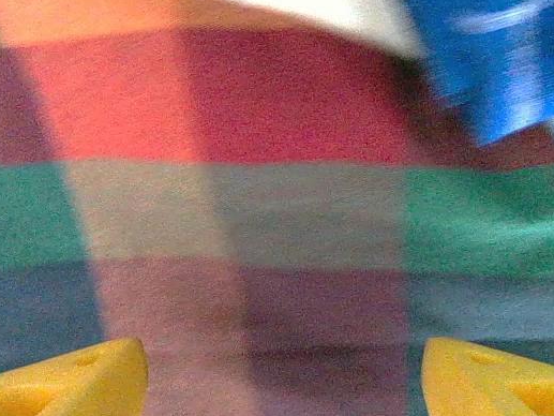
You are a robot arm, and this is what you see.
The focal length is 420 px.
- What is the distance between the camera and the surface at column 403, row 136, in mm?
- 126 mm.
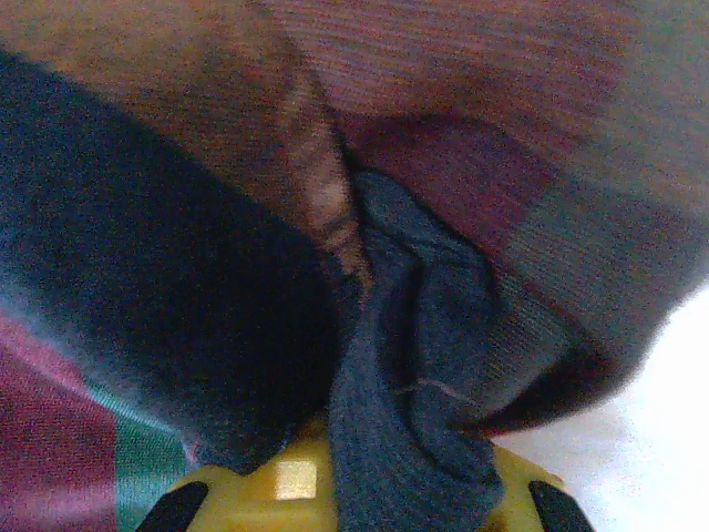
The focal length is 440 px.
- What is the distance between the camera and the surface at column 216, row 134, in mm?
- 90 mm.
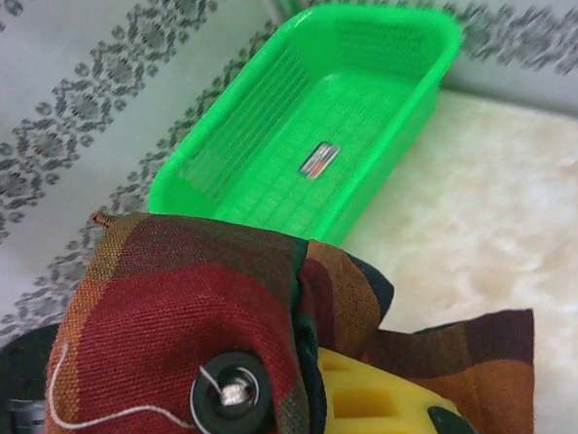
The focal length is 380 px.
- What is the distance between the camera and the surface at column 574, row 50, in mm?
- 359 mm.
